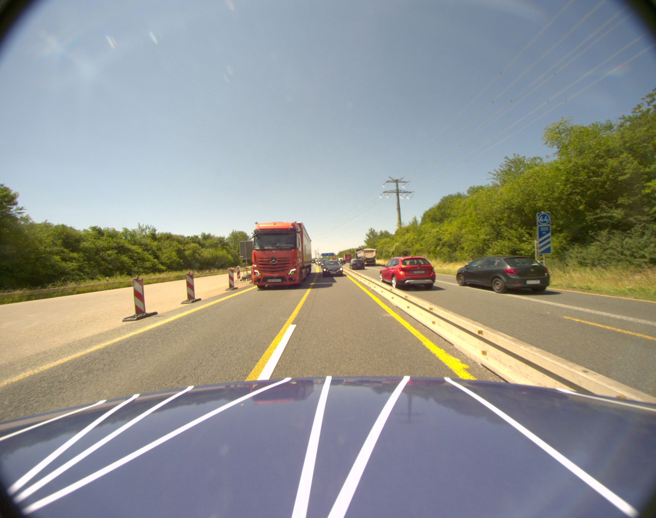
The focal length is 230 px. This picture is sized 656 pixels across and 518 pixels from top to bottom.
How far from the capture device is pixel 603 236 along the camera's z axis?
11.3m

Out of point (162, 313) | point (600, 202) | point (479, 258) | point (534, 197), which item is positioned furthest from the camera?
point (479, 258)

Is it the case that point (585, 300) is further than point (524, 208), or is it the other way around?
point (524, 208)

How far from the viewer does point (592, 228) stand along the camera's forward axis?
1270cm

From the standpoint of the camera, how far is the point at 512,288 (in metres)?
8.03

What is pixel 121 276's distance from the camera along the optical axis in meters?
27.9

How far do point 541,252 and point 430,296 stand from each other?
7768 mm

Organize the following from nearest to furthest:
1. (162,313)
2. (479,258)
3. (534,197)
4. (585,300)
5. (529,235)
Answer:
(585,300)
(162,313)
(534,197)
(529,235)
(479,258)

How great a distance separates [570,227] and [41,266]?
41891 millimetres

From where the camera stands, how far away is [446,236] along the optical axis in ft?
88.9

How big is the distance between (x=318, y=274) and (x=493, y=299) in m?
18.5

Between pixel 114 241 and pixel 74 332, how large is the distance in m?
36.4

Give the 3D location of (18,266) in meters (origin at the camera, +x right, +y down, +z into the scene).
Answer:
(-28.07, 0.47, 20.79)

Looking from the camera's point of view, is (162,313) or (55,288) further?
(55,288)

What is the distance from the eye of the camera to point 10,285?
19927mm

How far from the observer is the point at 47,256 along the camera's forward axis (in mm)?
22503

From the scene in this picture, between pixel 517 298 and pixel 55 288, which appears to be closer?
pixel 517 298

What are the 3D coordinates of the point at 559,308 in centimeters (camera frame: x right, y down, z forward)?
(682, 138, 682)

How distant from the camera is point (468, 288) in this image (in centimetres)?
1119

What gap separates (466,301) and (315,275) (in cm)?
1713

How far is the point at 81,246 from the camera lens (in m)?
27.5

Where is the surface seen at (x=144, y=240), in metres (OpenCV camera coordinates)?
(-31.24, -3.63, 38.95)

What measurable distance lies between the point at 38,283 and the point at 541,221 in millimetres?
41665
